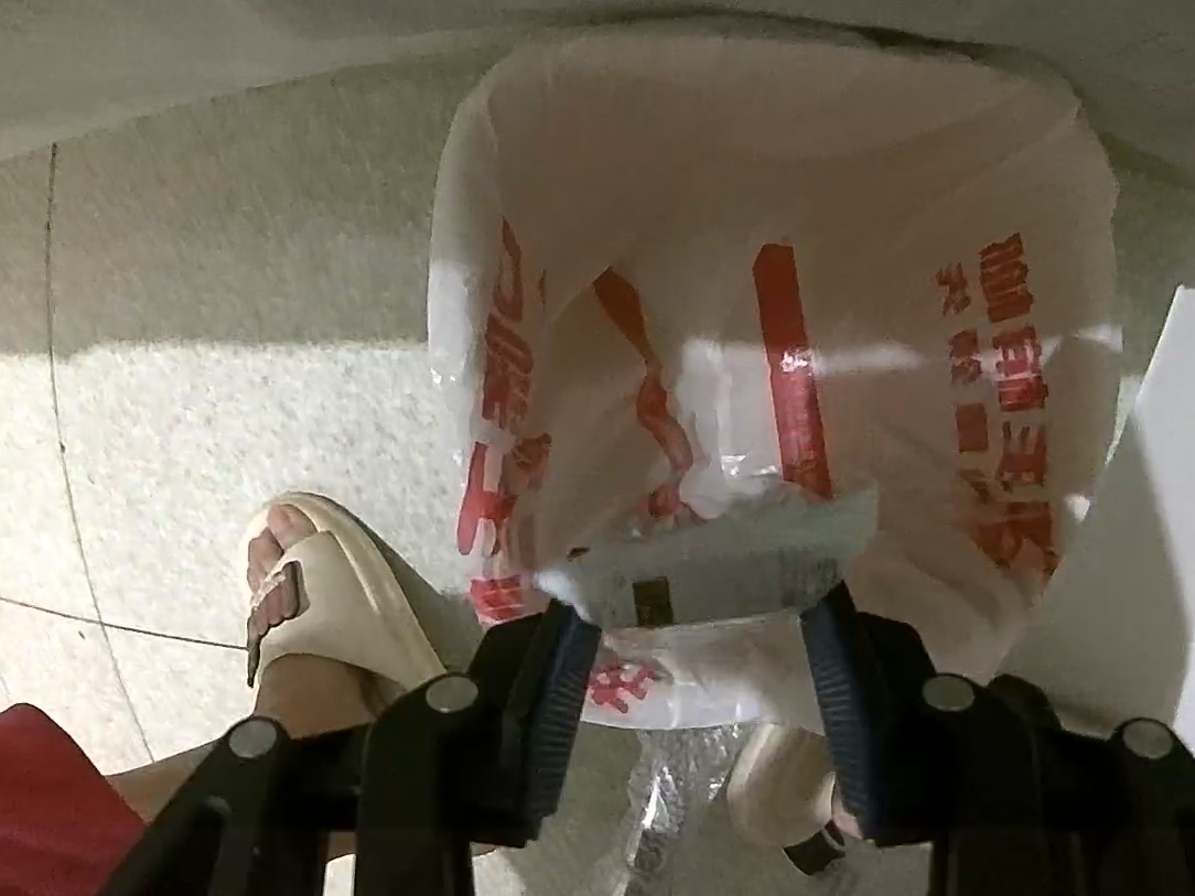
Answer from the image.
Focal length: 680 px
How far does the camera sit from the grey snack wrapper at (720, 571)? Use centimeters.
It's about 10.1 centimeters away.

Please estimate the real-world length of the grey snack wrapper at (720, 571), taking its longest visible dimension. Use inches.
Estimated 1.9 inches.

